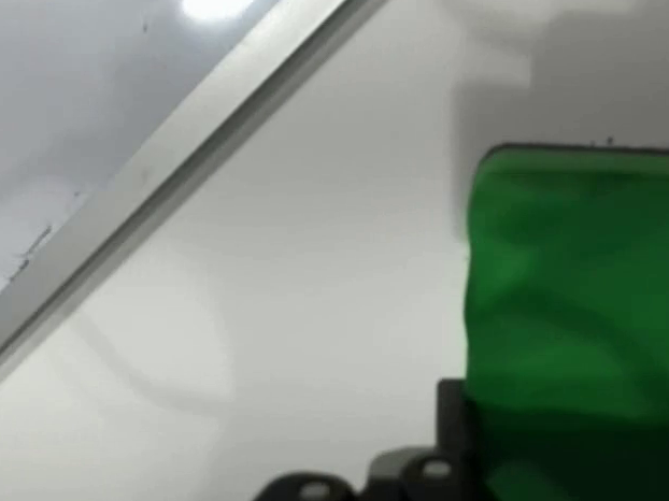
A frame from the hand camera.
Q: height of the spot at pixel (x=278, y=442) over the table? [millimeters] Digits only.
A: 0
